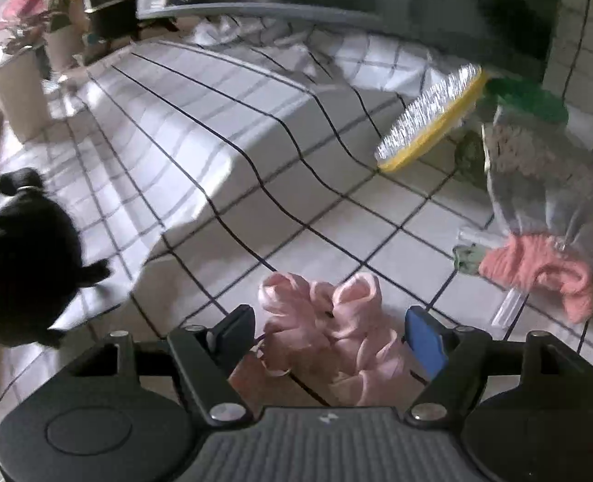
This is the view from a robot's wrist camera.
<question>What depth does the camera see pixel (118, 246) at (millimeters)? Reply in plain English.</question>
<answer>Looks like 227 millimetres.</answer>
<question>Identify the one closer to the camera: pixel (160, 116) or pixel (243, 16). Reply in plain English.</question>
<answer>Pixel (160, 116) is nearer.</answer>
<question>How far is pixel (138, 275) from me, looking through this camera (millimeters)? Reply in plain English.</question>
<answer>The camera is 194 millimetres from pixel (138, 275).</answer>
